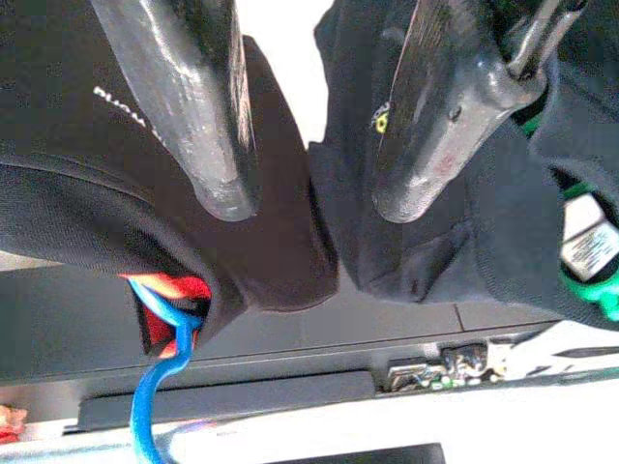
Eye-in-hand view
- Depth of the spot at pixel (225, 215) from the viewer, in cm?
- roughly 9.4 cm
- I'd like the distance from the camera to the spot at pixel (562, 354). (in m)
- roughly 0.899 m
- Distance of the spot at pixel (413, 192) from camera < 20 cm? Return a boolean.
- true
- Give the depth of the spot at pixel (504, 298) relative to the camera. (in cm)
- roughly 19.0 cm
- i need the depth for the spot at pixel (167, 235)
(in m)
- roughly 0.176 m
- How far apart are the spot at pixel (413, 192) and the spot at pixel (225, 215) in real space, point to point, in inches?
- roughly 1.8 in
